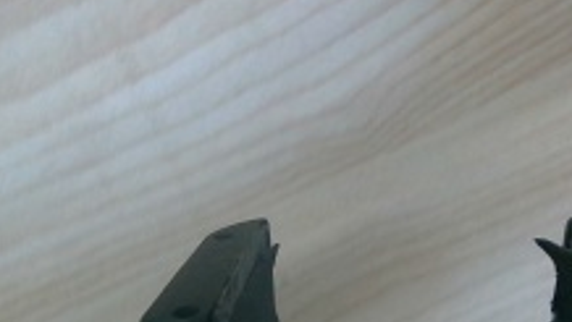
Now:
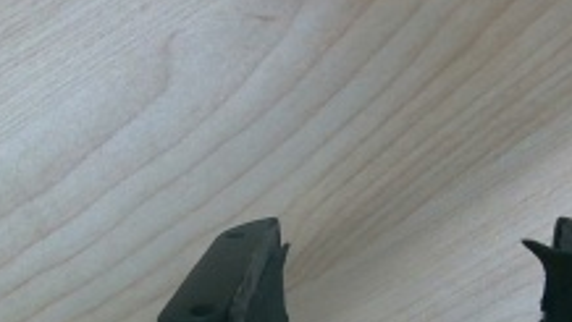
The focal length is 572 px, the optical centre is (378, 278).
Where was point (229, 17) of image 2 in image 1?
out of view
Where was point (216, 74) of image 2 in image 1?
out of view
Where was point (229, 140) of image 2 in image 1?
[326, 8]
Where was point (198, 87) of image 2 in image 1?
out of view
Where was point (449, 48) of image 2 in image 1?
out of view
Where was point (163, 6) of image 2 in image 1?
out of view
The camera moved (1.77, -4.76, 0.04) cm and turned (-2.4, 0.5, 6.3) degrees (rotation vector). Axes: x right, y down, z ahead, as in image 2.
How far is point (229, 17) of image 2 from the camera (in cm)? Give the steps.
Same point in image 1: out of view, so can't triangulate
Depth: about 17.2 cm
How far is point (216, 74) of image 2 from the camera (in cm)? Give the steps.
Same point in image 1: out of view, so can't triangulate
Depth: about 17.3 cm
